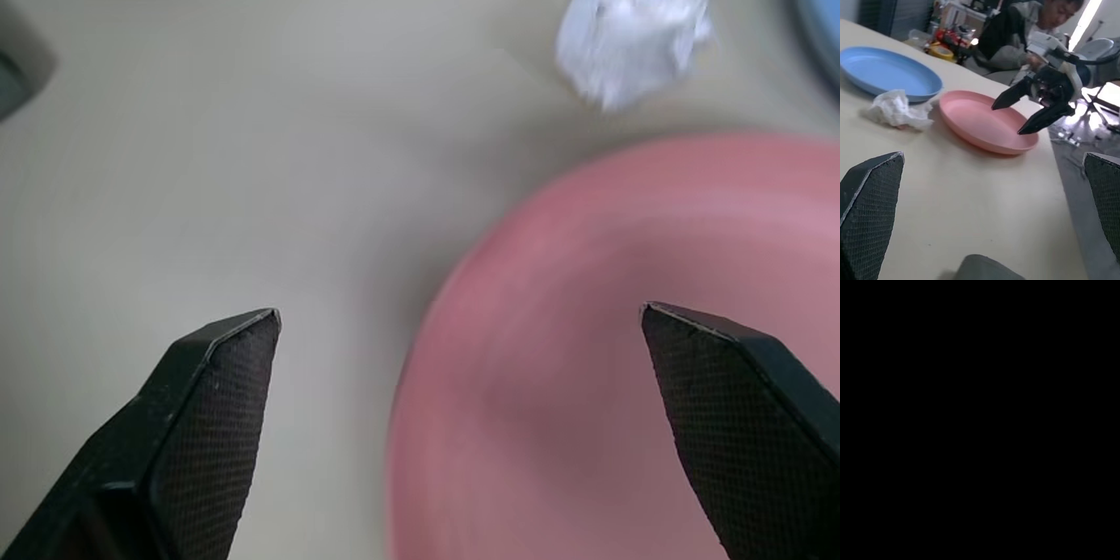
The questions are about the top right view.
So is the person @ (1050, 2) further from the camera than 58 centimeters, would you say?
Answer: Yes
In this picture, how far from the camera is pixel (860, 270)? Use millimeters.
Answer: 64 millimeters
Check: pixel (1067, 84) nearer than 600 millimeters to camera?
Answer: Yes
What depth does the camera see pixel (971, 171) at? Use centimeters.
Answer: 36.6 centimeters
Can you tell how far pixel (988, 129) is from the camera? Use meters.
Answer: 0.481 meters
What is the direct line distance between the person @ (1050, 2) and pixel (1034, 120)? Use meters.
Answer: 1.162 meters
